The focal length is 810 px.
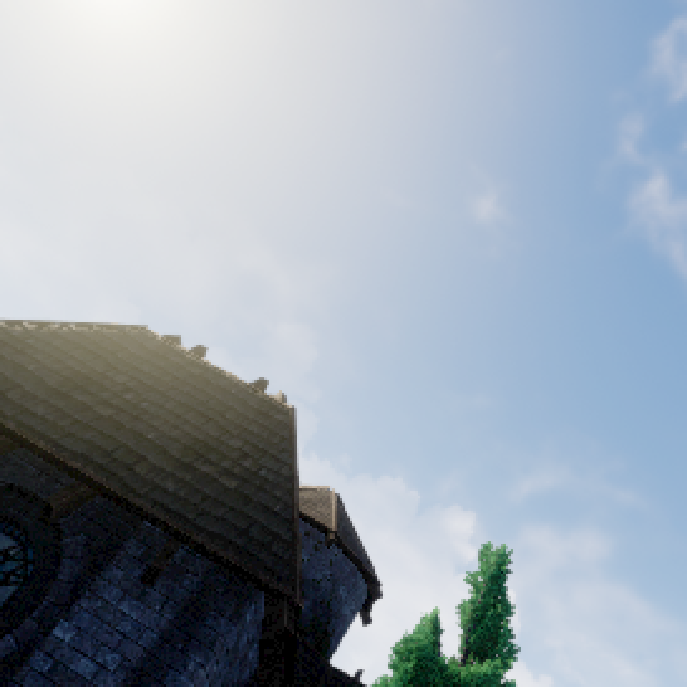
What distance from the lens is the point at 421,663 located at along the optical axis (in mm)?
11731

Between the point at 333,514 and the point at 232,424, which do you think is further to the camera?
the point at 333,514

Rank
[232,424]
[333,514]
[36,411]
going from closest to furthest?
[36,411] → [232,424] → [333,514]

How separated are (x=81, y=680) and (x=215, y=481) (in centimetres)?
278

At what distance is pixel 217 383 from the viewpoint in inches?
504

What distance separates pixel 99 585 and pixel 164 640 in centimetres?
96

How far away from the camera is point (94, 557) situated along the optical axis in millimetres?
9710

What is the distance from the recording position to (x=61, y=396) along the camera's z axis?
11012 millimetres

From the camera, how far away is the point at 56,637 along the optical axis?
8.83 metres

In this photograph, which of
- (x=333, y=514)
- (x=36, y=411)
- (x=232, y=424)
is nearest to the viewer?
(x=36, y=411)

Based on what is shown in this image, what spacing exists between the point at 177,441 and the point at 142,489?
1.30 m

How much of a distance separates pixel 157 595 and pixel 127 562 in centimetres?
54

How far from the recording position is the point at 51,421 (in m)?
10.4

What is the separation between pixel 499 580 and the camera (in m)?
13.4

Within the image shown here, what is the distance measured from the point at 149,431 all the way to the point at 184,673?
3.28 meters

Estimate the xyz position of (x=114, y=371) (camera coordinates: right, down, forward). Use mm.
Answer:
(-3285, 452, 12045)

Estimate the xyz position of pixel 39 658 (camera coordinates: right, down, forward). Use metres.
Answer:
(-3.18, 3.35, 8.71)

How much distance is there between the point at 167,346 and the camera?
525 inches

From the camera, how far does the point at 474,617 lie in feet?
42.1

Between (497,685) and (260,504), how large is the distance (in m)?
4.64

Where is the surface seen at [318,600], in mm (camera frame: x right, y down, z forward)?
(-634, 7231, 22370)

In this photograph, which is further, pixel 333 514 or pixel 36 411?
pixel 333 514
